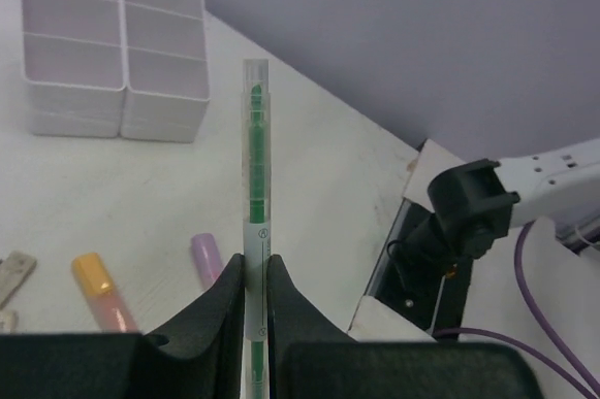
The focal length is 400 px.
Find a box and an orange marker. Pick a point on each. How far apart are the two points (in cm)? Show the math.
Box: at (115, 64), depth: about 43.1 cm
Orange marker: at (99, 286), depth: about 34.2 cm
Gap in the image plane: about 22.5 cm
Depth gap = 43.1 - 34.2 = 8.9 cm
Straight-line distance = sqrt(gap in the image plane^2 + depth gap^2) = sqrt(22.5^2 + 8.9^2) = 24.2 cm
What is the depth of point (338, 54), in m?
0.71
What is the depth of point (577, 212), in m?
0.68
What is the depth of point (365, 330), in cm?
42.8
